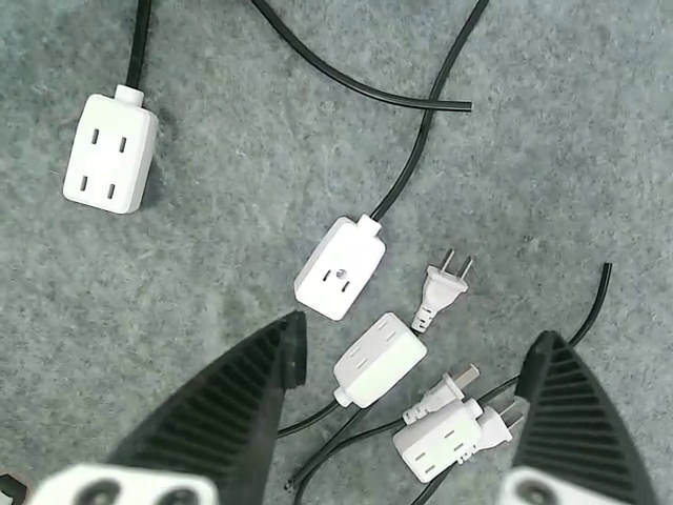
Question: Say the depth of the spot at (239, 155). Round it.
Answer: 0.24 m

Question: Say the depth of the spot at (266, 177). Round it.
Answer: 0.25 m

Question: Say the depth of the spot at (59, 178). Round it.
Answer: 0.23 m

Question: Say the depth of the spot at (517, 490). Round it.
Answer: 0.07 m

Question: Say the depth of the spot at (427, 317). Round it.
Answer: 0.28 m

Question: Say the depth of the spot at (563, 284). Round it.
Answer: 0.30 m

